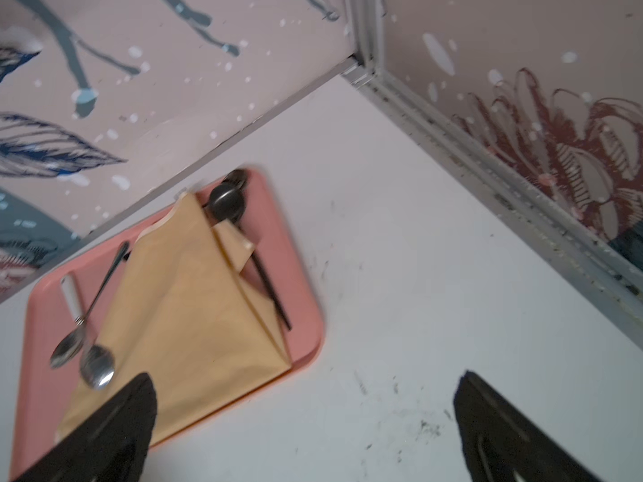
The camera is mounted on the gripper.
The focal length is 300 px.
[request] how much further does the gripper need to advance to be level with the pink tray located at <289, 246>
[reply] around 24.5 cm
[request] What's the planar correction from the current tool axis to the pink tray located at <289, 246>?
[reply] left by 1.5 cm; down by 10.4 cm
